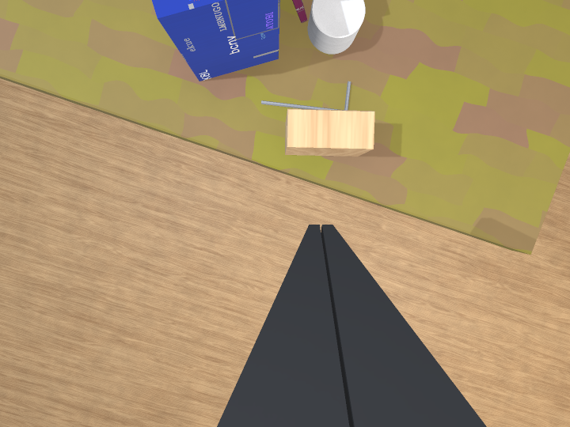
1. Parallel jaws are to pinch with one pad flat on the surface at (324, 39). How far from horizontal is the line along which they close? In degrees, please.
~0°.
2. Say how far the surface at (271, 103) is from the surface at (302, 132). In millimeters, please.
~66 mm.
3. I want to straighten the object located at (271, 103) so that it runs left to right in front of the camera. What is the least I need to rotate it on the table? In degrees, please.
~6°.
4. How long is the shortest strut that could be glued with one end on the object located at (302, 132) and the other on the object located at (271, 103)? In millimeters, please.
~10 mm.
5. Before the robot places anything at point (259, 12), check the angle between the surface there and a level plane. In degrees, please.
~90°.
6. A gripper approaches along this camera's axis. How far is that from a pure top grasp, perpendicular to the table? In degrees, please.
~4°.
